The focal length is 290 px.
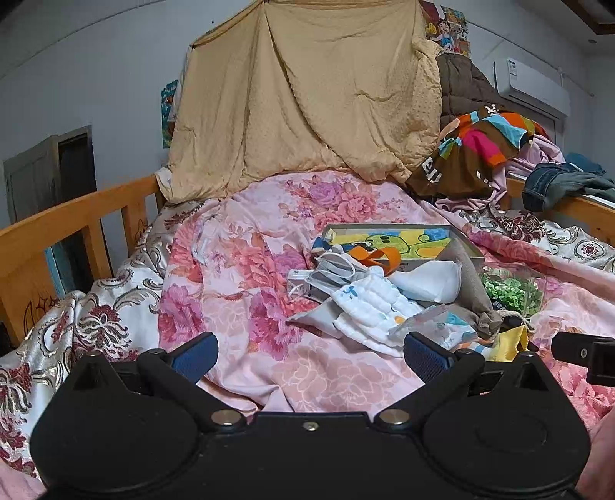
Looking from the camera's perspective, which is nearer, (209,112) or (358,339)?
(358,339)

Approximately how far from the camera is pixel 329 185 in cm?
98.1

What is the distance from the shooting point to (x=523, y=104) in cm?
136.3

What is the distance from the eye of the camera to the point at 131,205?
0.62 m

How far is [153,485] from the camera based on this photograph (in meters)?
0.03

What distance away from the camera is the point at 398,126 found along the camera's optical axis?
107.9 cm

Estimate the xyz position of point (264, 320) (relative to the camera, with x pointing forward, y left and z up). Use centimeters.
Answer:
(36.7, 6.1, -7.3)

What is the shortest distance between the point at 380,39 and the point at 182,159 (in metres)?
1.17

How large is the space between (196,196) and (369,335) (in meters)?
0.75

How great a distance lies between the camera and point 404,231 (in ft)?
2.51

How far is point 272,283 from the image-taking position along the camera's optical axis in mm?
480

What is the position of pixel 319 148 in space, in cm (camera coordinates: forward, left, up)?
(106.8, -3.1, 45.8)

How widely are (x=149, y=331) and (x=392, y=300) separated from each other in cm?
31.3

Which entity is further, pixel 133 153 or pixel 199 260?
pixel 133 153

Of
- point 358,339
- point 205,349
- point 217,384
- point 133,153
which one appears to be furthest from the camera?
point 133,153

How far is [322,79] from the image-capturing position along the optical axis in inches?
44.85

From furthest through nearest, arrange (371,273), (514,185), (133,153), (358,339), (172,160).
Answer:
1. (133,153)
2. (172,160)
3. (514,185)
4. (371,273)
5. (358,339)

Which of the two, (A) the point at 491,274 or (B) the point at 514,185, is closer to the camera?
(A) the point at 491,274

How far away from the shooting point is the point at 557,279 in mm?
417

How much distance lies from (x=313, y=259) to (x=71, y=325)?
456 mm

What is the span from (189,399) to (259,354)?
0.859 feet

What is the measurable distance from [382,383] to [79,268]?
5.697 ft

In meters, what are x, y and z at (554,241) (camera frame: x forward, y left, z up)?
(0.483, -0.559, 0.055)
